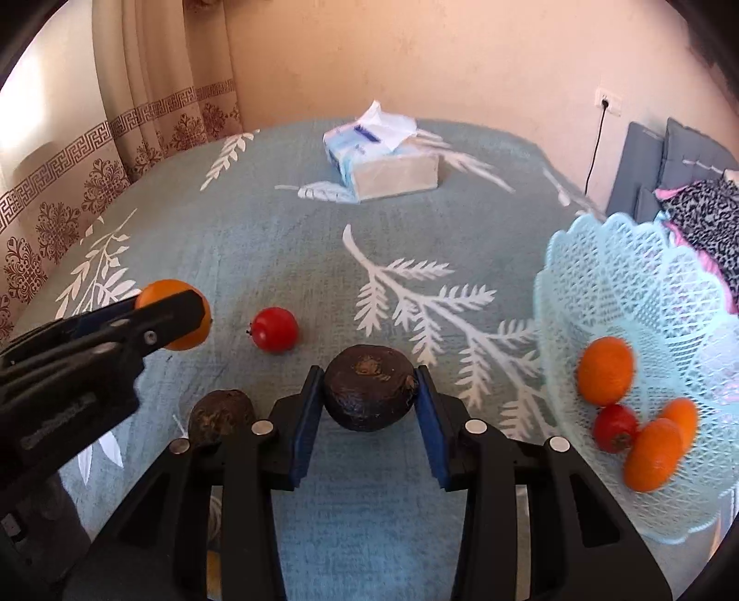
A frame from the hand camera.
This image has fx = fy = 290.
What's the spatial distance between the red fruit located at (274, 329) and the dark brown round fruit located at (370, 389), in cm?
7.3
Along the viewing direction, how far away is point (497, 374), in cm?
14.6
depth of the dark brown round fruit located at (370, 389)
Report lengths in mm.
104
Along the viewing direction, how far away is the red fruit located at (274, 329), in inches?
6.0
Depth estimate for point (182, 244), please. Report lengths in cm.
24.3
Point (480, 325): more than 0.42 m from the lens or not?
No.
